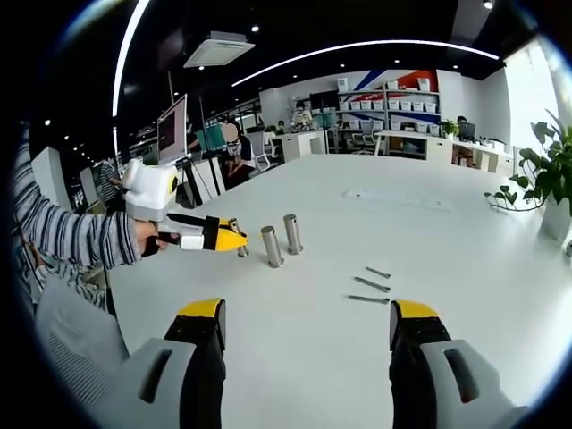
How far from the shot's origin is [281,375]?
138 mm

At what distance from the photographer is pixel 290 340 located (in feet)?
0.580

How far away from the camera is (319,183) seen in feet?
2.030

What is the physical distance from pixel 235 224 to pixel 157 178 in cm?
13.0

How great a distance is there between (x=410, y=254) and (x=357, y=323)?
0.153 meters

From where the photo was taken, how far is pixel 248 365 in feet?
0.489

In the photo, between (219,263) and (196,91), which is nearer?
(219,263)

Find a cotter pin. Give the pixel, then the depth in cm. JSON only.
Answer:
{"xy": [372, 284], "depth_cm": 22.8}

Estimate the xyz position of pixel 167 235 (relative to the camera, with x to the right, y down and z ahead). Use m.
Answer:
(-0.168, 0.022, 0.202)

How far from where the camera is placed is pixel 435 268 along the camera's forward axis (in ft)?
0.732

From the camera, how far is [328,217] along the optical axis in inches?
16.05

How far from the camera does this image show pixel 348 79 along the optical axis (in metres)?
4.411

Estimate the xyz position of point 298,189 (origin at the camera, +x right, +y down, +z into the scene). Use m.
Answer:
(0.004, -0.094, 0.597)

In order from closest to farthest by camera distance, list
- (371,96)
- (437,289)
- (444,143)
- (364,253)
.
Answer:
(437,289)
(364,253)
(444,143)
(371,96)

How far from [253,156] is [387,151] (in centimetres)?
352.7

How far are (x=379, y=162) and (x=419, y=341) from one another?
868 millimetres

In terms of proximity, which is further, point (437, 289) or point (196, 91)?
point (196, 91)

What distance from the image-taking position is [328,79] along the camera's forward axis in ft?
14.982
